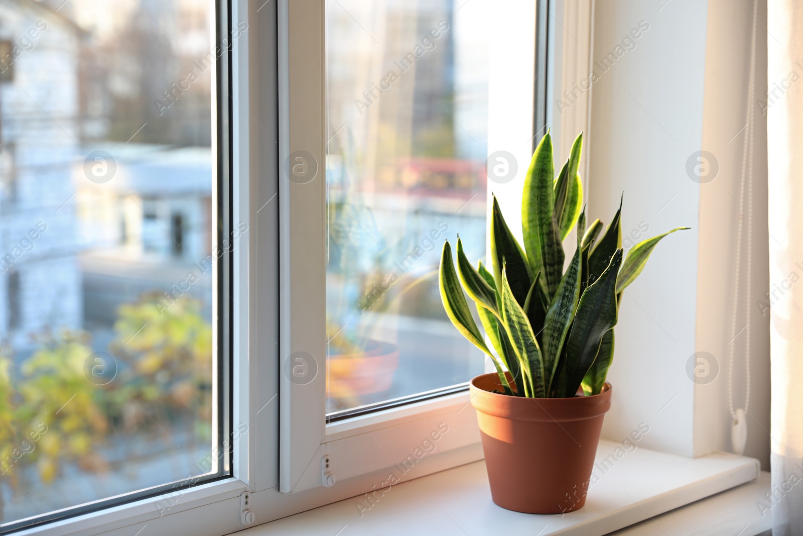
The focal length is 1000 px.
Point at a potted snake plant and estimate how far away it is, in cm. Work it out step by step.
Pixel: (542, 337)
Endpoints: (532, 511), (548, 135)
Span in the image = √((548 - 532)² + (511 - 135)²) = 376 px
Physical span ≈ 43.7 cm
Depth = focal length · physical span / span in the image = 1000 · 43.7 / 376 = 116.2 cm
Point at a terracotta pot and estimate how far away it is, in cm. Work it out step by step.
Pixel: (538, 447)
Endpoints: (476, 378), (584, 503)
Span in the image = √((584 - 476)² + (503 - 378)²) = 165 px
Physical span ≈ 19.2 cm
Depth = focal length · physical span / span in the image = 1000 · 19.2 / 165 = 116.4 cm
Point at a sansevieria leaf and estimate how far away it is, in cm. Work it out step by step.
Pixel: (541, 218)
Endpoints: (541, 138), (549, 297)
Span in the image = √((549 - 541)² + (297 - 138)²) = 159 px
Physical span ≈ 18.5 cm
Depth = focal length · physical span / span in the image = 1000 · 18.5 / 159 = 116.4 cm
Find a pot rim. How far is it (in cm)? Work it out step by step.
Pixel: (536, 404)
Endpoints: (471, 398), (607, 409)
Span in the image = √((607 - 471)² + (409 - 398)²) = 136 px
Physical span ≈ 15.6 cm
Depth = focal length · physical span / span in the image = 1000 · 15.6 / 136 = 114.7 cm
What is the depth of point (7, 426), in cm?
99.3
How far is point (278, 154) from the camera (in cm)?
113.5
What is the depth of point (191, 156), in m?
1.104
